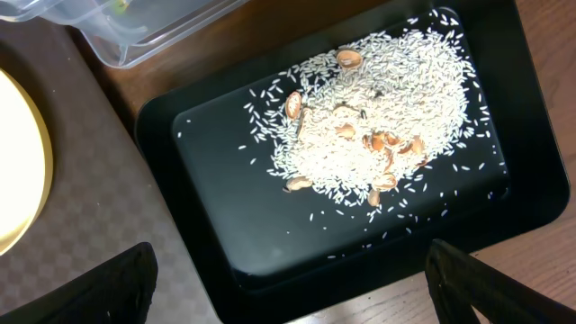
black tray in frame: Yes.
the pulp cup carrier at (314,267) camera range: Pulp cup carrier not found.
